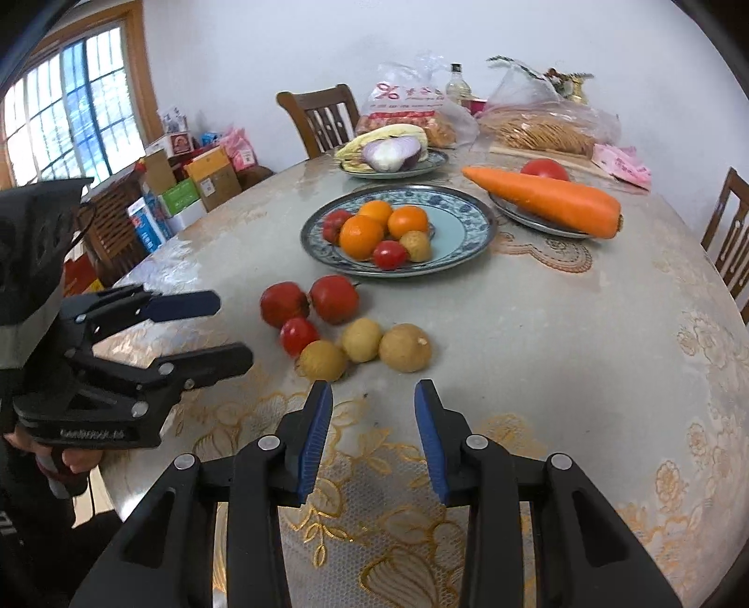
Which way, left or right, should the blue-patterned plate at x=464, y=222 be dragged across the image to reach the small red fruit at x=282, y=302? left
Does the cherry tomato at x=391, y=254 have a width smaller than 4 centimetres? yes
To be at the blue-patterned plate at x=464, y=222, must the small red fruit at x=282, y=302 go farther from the camera or closer to it? farther
If the small red fruit at x=282, y=302 marks the destination, how far should the cherry tomato at x=391, y=254 travel left/right, up/down and forward/back as the camera sees it? (in cm) Use signs: + is left and down and forward. (6.8, 3.5, -3.0)
